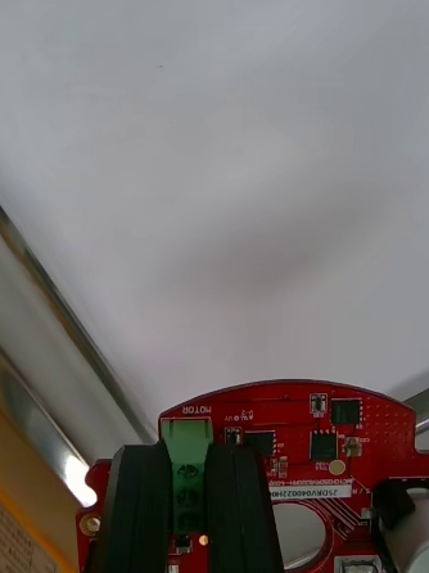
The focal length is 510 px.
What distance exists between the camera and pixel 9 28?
0.120m

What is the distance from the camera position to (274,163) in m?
0.150

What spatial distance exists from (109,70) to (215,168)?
41 millimetres

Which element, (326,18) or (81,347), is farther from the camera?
(81,347)

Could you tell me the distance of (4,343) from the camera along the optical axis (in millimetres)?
157

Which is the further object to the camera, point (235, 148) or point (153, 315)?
point (153, 315)

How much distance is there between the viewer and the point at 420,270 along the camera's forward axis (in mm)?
177

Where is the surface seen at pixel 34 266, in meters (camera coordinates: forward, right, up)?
(0.150, -0.054, 0.006)

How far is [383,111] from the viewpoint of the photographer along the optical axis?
0.486 feet

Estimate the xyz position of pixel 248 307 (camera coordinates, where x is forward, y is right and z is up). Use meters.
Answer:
(0.172, 0.011, -0.007)

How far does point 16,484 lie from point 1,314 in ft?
0.243

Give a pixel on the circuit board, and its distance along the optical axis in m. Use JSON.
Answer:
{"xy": [321, 445], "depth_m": 0.120}

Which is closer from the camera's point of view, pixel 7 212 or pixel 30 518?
pixel 7 212

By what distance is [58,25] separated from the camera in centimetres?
12.2

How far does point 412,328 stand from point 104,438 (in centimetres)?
11.6

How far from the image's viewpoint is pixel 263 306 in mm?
172

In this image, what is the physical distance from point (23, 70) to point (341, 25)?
0.288 feet

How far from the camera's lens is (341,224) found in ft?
0.536
